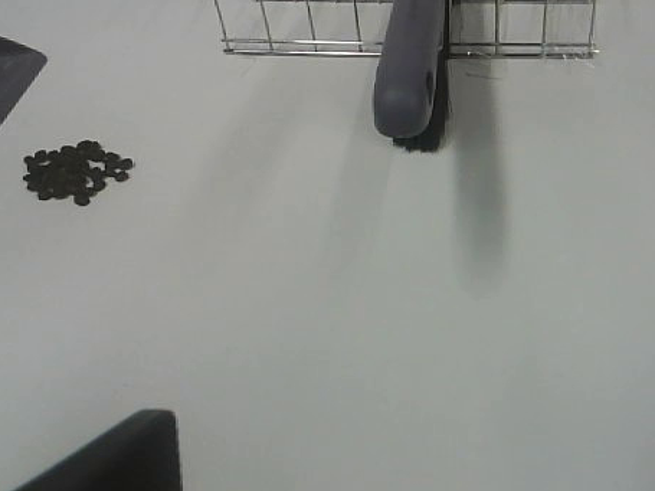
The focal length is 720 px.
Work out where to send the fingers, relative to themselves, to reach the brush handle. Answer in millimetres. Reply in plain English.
Approximately 8 mm to the left, 38 mm up and 248 mm forward.
